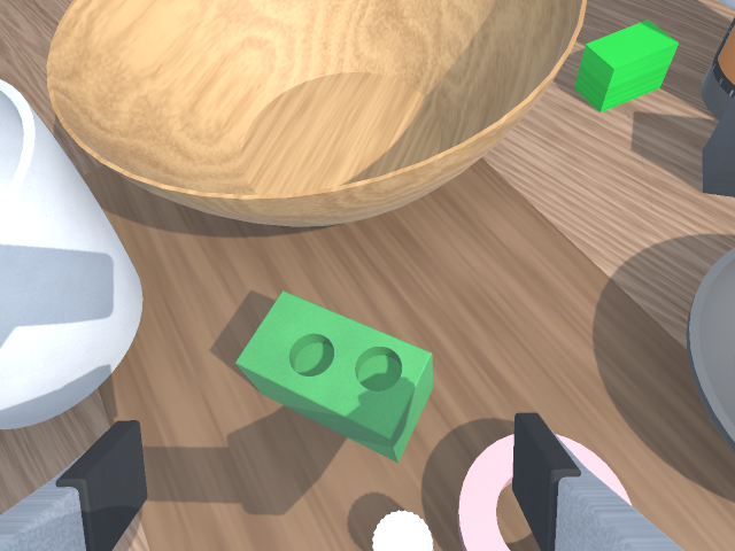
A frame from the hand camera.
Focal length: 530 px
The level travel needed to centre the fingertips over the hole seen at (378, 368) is 4 cm.
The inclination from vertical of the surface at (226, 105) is 40°.
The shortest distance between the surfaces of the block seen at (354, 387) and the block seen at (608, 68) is 18 cm.
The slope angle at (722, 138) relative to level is 90°.
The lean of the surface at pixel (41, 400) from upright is 10°.
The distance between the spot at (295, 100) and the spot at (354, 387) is 20 cm.
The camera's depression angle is 58°.
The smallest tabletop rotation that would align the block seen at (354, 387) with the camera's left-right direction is 27°.
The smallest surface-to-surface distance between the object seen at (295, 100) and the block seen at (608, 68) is 5 cm.
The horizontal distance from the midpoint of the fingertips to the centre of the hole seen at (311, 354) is 5 cm.
